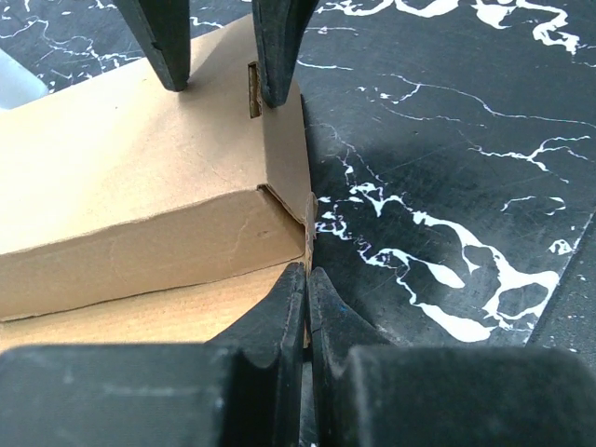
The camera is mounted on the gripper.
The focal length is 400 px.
### Find the real distance, not the image one, between the spot at [448, 328] and the spot at [169, 109]. (Unit: inches) Just the number.
5.5

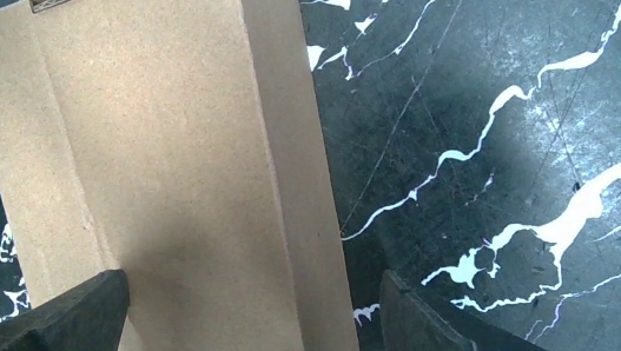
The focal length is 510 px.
### Find the real distance, not the image one, between the spot at [613, 57] and the spot at [449, 324]. (Unit: inches) Just the number.
3.7

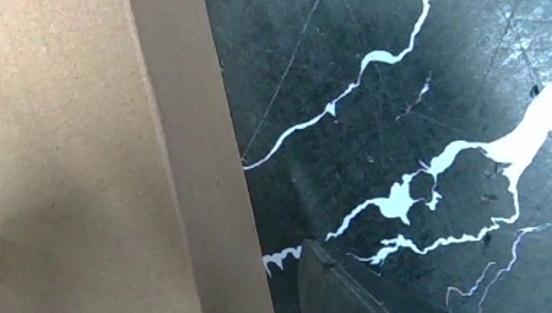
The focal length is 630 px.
### Find the real distance, not the image one, between the spot at [196, 94] and the spot at [406, 136]. (Unit: inches) Just the number.
2.1

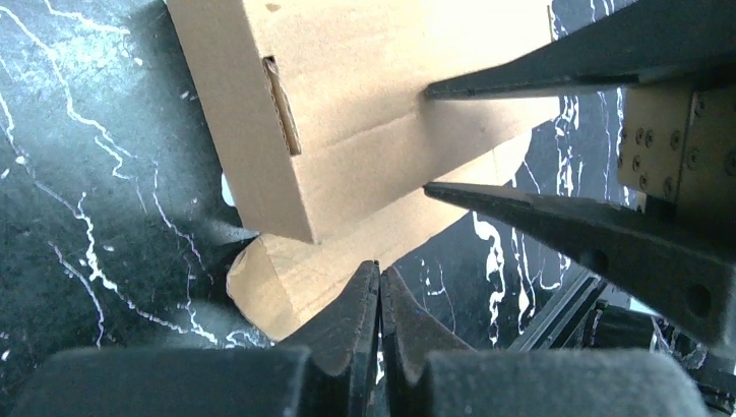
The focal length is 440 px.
### Find the real distance, not the image one, between the spot at [226, 291] and the spot at [272, 320]. (Unit: inches) Just the number.
1.0

